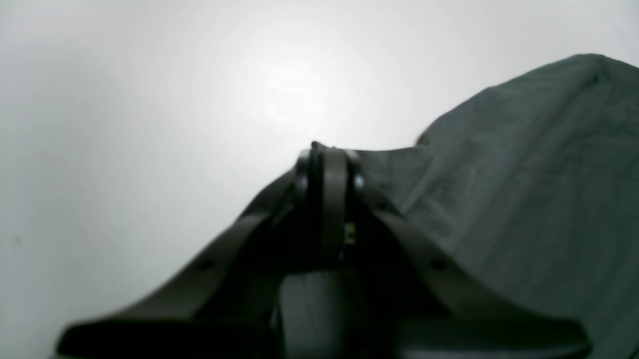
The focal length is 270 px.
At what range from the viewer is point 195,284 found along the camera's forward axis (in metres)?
0.057

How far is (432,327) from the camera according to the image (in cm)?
3.9

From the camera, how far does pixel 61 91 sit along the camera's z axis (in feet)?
0.457

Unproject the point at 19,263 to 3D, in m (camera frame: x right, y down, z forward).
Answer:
(-0.152, 0.040, 0.131)

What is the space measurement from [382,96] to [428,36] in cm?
5.6

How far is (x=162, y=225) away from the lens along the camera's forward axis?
0.145 metres

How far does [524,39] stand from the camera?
0.646 ft

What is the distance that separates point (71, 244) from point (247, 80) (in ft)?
0.411

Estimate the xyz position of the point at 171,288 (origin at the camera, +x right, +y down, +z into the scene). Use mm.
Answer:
(-32, 22, 56)

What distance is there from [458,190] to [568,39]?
0.173m

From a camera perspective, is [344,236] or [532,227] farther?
[532,227]

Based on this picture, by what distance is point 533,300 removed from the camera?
0.156 meters

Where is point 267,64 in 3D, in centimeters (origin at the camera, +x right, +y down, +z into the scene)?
(-3.4, -7.0, 16.1)

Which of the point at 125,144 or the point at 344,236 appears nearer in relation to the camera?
the point at 344,236

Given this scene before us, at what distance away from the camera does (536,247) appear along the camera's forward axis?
16.0 cm

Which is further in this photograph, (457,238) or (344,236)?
(457,238)

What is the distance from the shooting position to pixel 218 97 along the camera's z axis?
15.5 cm

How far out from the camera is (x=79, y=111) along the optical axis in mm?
140

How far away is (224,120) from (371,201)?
0.104 meters

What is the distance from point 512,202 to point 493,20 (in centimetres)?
13.4

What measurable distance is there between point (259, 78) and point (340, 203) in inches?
4.06
